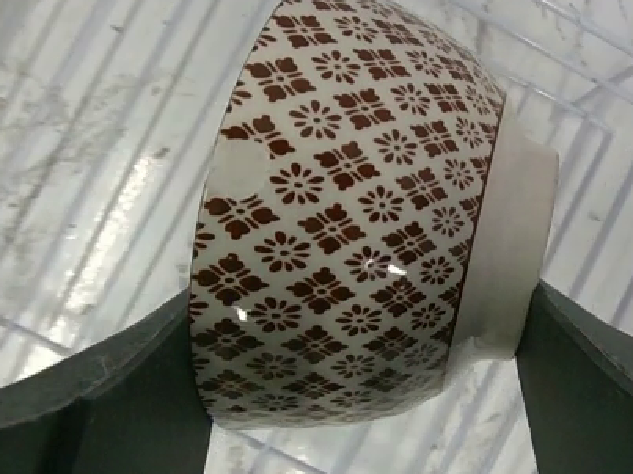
Of the two, the point at <121, 187> and the point at <332, 132>, the one nearest the camera is the point at <332, 132>.
The point at <186, 11> lies at roughly 11.1 inches from the camera.
Depth comparison of the point at <85, 382> and the point at <489, 328>: the farther is the point at <489, 328>.
Looking through the camera, the point at <544, 156> is about 5.0 inches away.
The distance between the camera and the point at <179, 388> comes out to 4.5 inches.
Between the point at <85, 382> and the point at <121, 187>, the distance is 8.2 inches.
